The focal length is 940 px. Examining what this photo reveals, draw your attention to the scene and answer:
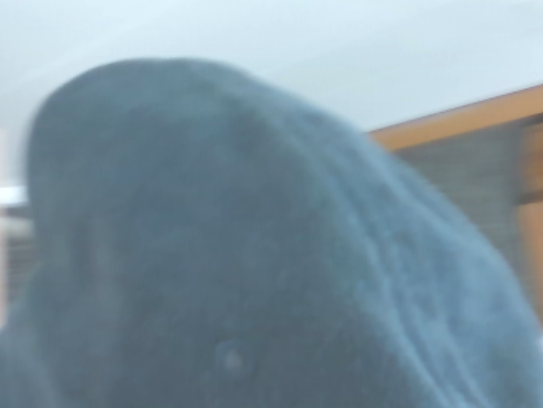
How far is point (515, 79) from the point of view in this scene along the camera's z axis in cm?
80.2

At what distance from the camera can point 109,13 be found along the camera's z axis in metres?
0.589

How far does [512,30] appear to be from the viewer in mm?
670

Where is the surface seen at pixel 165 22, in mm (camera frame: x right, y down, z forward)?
(-68, -116, 611)

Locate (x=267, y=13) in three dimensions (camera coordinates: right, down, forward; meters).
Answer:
(-0.002, -0.122, 0.606)

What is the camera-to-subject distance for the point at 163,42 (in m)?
0.648

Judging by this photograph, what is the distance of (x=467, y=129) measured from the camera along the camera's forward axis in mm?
929

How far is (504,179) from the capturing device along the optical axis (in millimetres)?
1761

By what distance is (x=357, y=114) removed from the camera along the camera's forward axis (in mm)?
872

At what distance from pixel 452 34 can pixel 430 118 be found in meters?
0.255

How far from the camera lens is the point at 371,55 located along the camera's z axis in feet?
2.299

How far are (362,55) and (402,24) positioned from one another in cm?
6.4

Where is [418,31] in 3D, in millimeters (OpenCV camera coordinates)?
(102, -120, 657)

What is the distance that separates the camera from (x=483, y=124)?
0.910m
